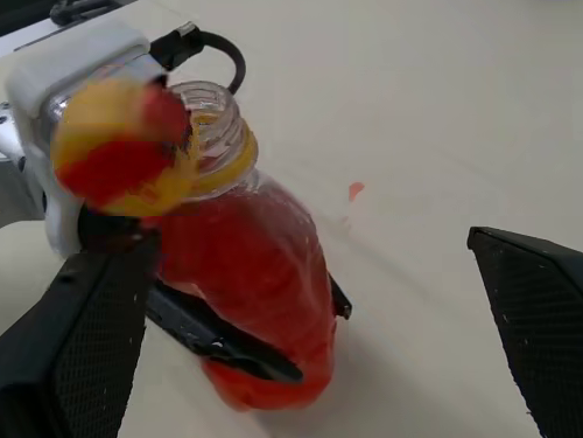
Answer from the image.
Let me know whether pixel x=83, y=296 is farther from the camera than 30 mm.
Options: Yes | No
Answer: Yes
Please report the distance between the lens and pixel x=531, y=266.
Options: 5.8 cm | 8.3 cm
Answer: 8.3 cm
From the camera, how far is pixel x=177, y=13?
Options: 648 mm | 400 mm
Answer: 648 mm
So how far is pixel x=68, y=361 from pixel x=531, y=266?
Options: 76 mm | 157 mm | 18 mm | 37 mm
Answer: 76 mm
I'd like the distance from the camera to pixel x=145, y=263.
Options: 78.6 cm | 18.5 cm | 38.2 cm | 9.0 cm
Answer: 9.0 cm
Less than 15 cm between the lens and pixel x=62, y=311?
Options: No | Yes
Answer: Yes
